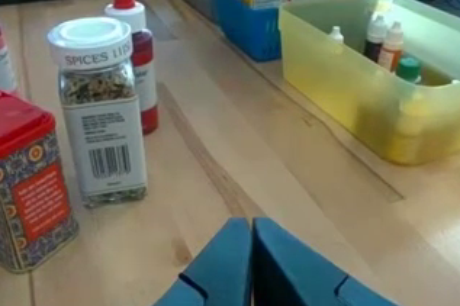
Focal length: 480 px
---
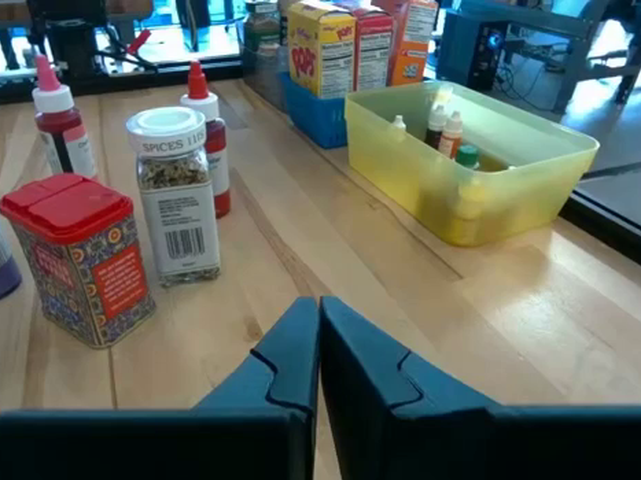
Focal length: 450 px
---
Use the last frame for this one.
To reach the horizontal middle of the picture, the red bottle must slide right.
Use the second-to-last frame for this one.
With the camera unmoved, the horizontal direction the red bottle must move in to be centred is right.
